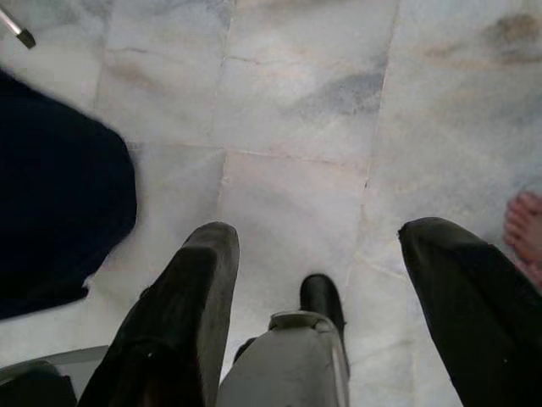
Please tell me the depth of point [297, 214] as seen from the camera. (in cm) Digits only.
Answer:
64.8
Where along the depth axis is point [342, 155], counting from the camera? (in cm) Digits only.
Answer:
64.8
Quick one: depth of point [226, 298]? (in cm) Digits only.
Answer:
8.1
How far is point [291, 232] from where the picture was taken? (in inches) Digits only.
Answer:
25.5
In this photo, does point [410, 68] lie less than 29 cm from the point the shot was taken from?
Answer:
nope
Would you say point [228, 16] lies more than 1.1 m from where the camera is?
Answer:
nope
